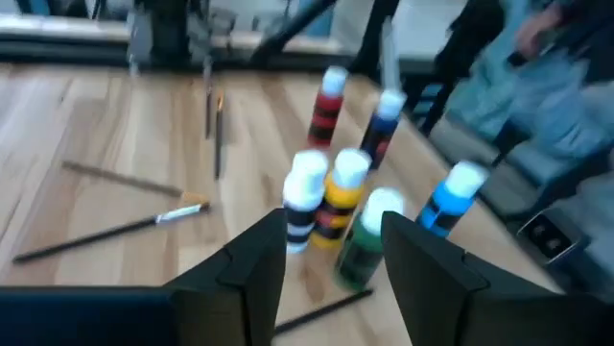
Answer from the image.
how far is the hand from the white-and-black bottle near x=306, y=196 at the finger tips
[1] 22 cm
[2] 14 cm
2
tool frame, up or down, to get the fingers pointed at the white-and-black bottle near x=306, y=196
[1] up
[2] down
2
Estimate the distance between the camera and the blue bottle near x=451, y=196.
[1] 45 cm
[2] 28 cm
2
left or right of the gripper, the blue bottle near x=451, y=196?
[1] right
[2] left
1
